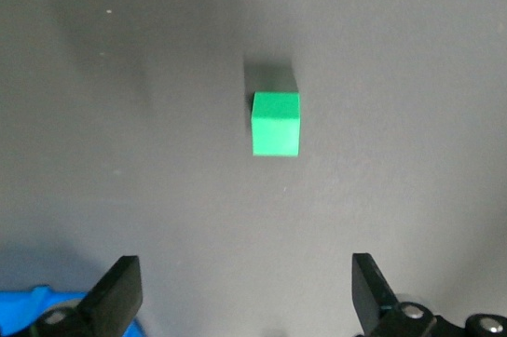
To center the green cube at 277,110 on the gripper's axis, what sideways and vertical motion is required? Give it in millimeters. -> It's 15 millimeters right and 76 millimeters up.
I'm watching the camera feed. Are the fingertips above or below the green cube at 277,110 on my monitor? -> The fingertips appear below the green cube at 277,110 in the frame.
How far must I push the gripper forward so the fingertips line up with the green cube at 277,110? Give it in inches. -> The green cube at 277,110: 4.1 inches.
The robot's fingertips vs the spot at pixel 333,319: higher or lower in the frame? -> In the frame, the robot's fingertips appear higher than the spot at pixel 333,319.
